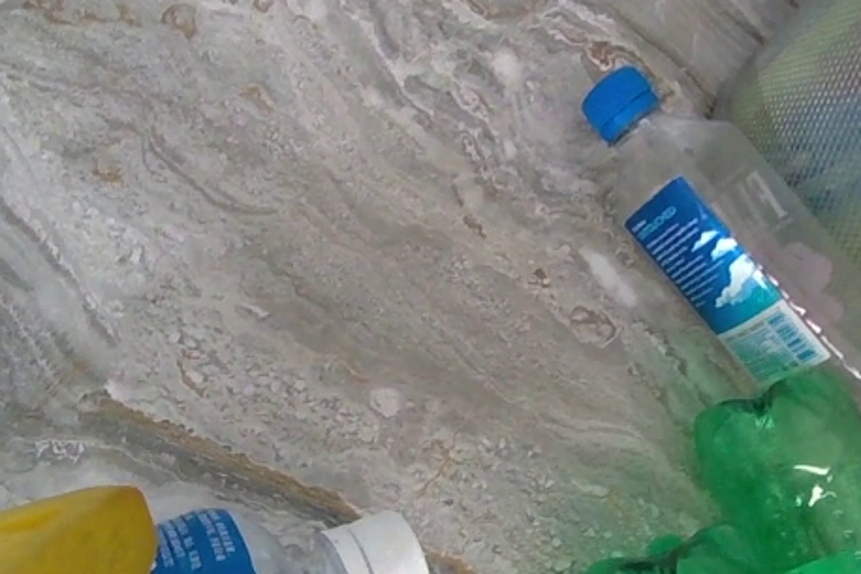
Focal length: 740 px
If your backpack had only a little room left, which would be harder to squeeze in: the Pocari bottle near (x=700, y=200) or the blue cap near (x=621, y=96)?
the Pocari bottle
Suppose a life-size photo of the Pocari bottle near (x=700, y=200) is scaled to the real-world size of the blue cap near (x=621, y=96). Does it get enlarged?
no
